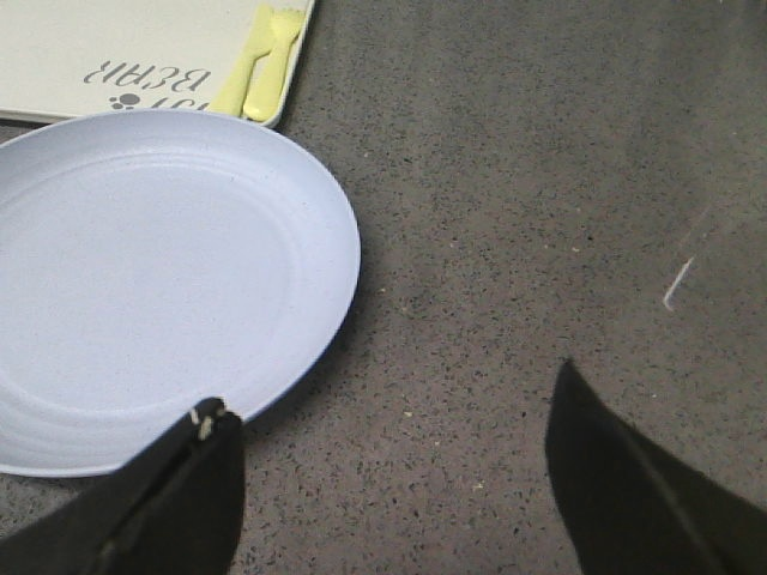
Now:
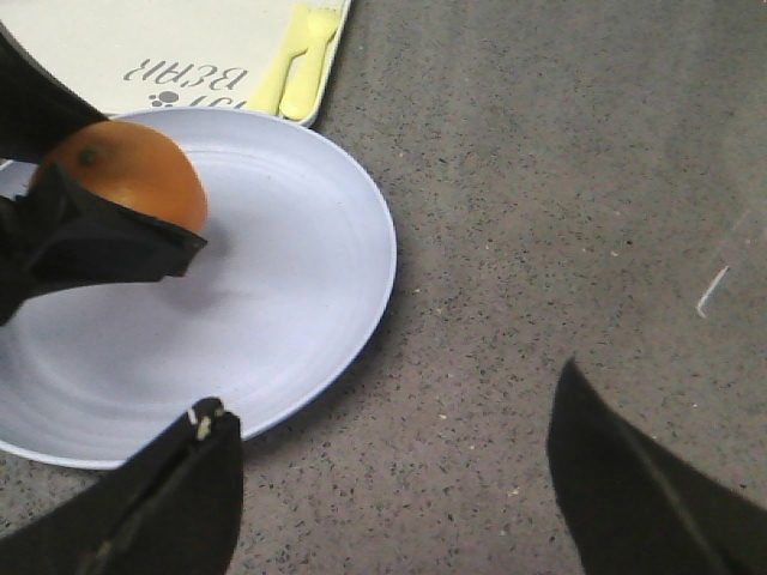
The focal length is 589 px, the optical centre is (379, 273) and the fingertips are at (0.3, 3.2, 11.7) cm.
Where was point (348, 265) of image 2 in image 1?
[312, 265]
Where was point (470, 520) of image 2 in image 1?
[435, 515]
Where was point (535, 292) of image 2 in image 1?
[498, 289]
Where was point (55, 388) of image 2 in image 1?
[12, 398]
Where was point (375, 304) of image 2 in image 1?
[339, 304]
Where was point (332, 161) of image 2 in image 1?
[295, 161]
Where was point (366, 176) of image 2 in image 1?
[329, 176]
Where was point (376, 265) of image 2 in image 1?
[340, 265]
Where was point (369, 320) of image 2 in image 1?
[333, 320]
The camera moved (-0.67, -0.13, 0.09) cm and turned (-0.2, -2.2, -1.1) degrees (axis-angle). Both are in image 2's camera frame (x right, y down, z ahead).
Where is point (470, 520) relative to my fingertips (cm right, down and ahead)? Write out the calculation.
Match in image 1: (435, 515)
Lens distortion: small
With the camera's turn undone = (435, 515) rotated by (0.2, 2.2, 1.1) degrees = (453, 515)
Shift in x = 453 - 470 = -17 px
Pixels from centre = 453 - 379 = 74 px
Depth = (focal length * move right - pixels from centre * move ahead) / shift = (589 * (-0.67) - 74 * 0.09) / (-17) = (-394.63 - 6.66) / (-17) = -401.29 / (-17) = 23.6 cm
Right of the camera = (x - centre x) * depth / focal length = (470 - 379) * 23.6 / 589 = 3.6 cm
Down from the camera = (y - centre y) * depth / focal length = (520 - 273) * 23.6 / 589 = 9.9 cm
From the fingertips = (right, down, depth) - fingertips = (3.6, 9.9, 23.6) - (0.3, 3.2, 11.7) = (3.3, 6.7, 11.9) cm
Would the fingertips close on that exact spot? no
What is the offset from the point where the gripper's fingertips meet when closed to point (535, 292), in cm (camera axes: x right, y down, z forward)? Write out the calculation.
Match in image 1: (498, 289)
Lens distortion: small, but the point shifts too little to triangulate reliably
Depth by eye ~ 32.2 cm
Right of the camera = (x - centre x) * depth / focal length = (535 - 379) * 32.2 / 589 = 8.5 cm
Down from the camera = (y - centre y) * depth / focal length = (292 - 273) * 32.2 / 589 = 1.0 cm
From the fingertips = (right, down, depth) - fingertips = (8.5, 1.0, 32.2) - (0.3, 3.2, 11.7) = (8.2, -2.2, 20.5) cm
Would the fingertips close on that exact spot? no
